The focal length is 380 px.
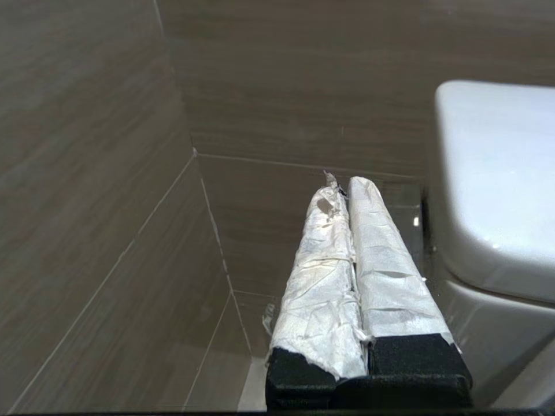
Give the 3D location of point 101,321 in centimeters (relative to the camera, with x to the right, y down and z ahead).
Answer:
(-17.3, 11.2, 38.3)

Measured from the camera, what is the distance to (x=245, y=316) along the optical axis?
0.721 meters

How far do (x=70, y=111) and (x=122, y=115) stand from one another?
0.068m

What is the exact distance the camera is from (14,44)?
0.258 meters

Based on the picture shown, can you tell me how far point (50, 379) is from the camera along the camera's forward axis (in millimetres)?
324

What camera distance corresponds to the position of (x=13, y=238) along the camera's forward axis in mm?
274

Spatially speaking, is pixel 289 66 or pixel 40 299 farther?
pixel 289 66

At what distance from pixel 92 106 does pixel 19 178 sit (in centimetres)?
9.3

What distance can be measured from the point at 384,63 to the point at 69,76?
273mm

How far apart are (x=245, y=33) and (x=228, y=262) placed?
376 millimetres

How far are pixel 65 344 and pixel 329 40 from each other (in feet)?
1.189

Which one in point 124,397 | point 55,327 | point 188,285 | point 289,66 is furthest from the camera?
point 188,285

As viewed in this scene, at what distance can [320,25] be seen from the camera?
13.60 inches

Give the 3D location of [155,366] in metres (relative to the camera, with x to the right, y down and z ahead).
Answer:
(-0.160, 0.210, 0.506)

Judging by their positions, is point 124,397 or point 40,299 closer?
point 40,299

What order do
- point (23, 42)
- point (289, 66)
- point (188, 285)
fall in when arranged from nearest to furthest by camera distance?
point (23, 42) < point (289, 66) < point (188, 285)

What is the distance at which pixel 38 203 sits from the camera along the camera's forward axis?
29.3 centimetres

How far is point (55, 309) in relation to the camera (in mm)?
323

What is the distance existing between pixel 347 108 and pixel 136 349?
0.369m

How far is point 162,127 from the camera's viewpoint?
0.449m

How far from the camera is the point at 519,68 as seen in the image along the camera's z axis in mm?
359

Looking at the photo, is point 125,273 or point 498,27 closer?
point 498,27

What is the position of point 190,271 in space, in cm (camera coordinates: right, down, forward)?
(-13.1, 9.6, 58.0)
